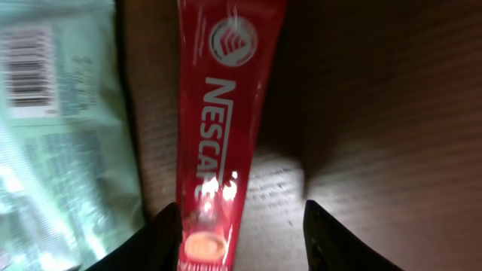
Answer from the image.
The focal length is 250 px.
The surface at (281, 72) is 0.0 cm above the work surface.
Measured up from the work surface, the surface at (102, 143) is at 1.6 cm.
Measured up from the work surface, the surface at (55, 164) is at 2.4 cm.
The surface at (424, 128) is 0.0 cm above the work surface.
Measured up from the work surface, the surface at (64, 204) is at 2.4 cm.
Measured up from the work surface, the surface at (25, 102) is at 2.3 cm.
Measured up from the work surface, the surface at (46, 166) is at 2.4 cm.
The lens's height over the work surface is 8.8 cm.
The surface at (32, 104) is 2.3 cm above the work surface.
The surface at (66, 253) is 2.2 cm above the work surface.
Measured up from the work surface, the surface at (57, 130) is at 2.2 cm.
